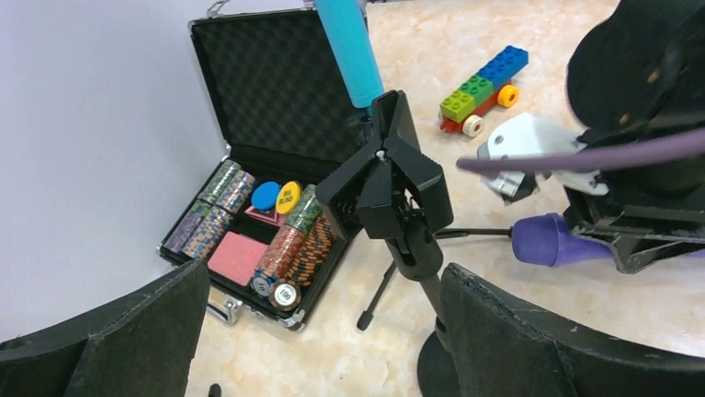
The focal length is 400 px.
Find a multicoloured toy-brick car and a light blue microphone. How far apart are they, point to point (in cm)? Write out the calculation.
Multicoloured toy-brick car: at (488, 90), depth ≈ 51.8 cm
Light blue microphone: at (344, 37), depth ≈ 32.8 cm
Offset in the image plane ≈ 20.1 cm
Depth offset = 51.8 - 32.8 = 19.0 cm
Straight-line distance = √(offset in the image plane² + depth offset²) = √(20.1² + 19.0²) = 27.7 cm
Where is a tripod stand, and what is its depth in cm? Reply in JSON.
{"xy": [388, 173], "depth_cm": 15.7}
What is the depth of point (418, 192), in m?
0.14
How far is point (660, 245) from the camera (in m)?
0.29
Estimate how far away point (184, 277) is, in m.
0.13
